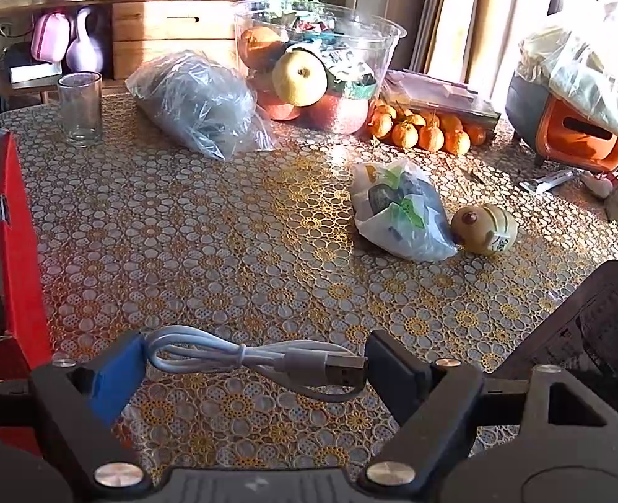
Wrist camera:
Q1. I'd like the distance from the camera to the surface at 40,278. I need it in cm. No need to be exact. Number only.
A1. 32

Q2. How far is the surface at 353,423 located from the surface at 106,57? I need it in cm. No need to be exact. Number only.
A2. 164

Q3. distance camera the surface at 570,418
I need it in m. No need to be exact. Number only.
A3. 0.08

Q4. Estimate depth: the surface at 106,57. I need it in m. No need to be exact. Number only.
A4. 1.47

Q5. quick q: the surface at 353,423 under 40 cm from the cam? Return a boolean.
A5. true

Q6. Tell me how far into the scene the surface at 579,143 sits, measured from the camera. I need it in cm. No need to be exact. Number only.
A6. 60

